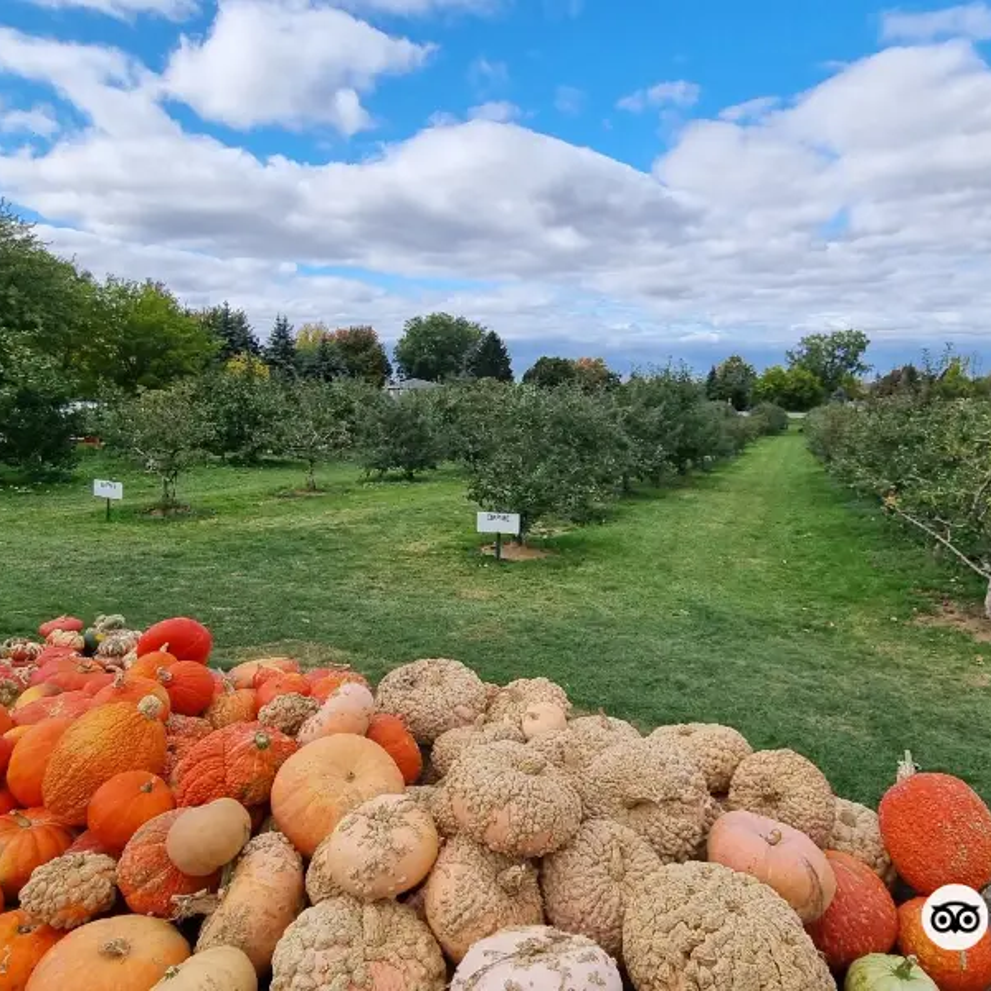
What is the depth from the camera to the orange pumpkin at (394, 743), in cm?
280.5
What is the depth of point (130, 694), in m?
3.09
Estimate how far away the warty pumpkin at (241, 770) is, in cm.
254.1
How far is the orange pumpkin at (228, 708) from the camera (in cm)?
325.8
